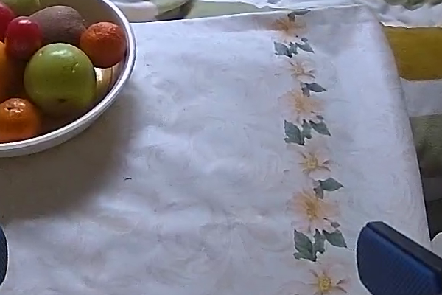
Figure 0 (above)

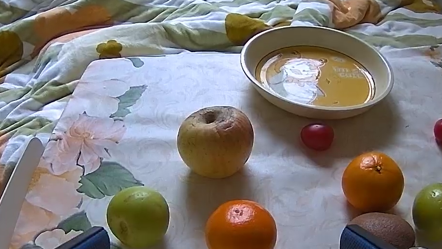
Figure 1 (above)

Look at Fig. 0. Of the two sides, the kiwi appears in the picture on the left.
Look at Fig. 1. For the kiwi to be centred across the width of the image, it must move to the left.
